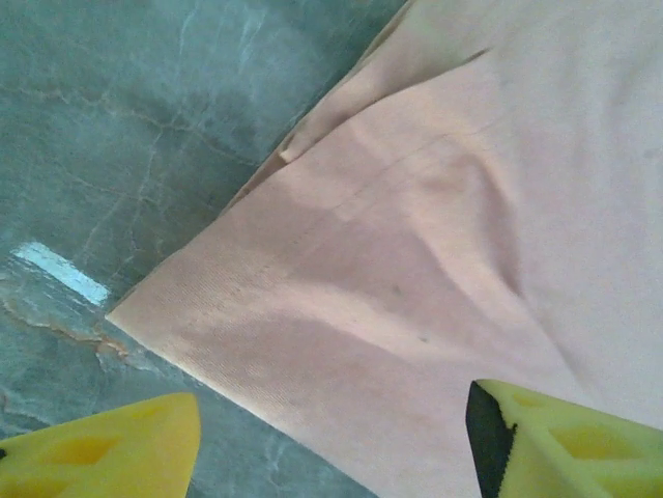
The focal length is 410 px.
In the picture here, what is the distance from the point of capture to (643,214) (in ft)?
0.577

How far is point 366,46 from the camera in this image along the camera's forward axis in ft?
0.414

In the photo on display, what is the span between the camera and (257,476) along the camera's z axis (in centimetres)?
15.7

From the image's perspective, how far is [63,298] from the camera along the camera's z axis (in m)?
0.122

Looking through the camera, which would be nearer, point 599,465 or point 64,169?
point 599,465

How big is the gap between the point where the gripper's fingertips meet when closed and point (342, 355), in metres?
0.060

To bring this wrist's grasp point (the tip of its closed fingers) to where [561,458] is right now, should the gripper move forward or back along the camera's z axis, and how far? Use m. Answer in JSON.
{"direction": "back", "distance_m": 0.034}

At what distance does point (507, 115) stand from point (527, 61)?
19 millimetres

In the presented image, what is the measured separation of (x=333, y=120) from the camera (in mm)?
130

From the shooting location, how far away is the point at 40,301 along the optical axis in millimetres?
120

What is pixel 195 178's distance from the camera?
0.123m

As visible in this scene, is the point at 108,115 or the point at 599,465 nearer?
the point at 599,465

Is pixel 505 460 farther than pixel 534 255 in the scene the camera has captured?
No

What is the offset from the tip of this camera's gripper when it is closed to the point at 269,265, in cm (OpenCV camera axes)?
(-2.0, -3.0, 4.3)

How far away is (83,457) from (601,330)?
207mm

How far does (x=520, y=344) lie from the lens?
176mm

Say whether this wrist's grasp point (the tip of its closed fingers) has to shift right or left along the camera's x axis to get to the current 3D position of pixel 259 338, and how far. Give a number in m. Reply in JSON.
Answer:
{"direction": "left", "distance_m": 0.025}

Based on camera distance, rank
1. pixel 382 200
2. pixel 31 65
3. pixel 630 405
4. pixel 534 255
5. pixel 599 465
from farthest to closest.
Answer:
pixel 630 405 > pixel 534 255 > pixel 382 200 > pixel 31 65 > pixel 599 465

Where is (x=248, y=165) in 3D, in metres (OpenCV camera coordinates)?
(-0.024, -0.026, 0.126)

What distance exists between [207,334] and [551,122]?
147 millimetres

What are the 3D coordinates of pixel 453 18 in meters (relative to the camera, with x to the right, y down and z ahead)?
(0.041, -0.075, 0.131)

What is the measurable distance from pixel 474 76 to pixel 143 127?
108 millimetres

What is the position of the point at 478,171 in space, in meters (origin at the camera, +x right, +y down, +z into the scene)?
(0.055, -0.029, 0.148)

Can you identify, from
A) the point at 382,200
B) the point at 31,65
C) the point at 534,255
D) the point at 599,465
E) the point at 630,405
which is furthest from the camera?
the point at 630,405

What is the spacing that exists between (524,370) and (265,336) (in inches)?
4.68

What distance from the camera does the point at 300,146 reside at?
0.423ft

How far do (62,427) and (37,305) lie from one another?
0.064 metres
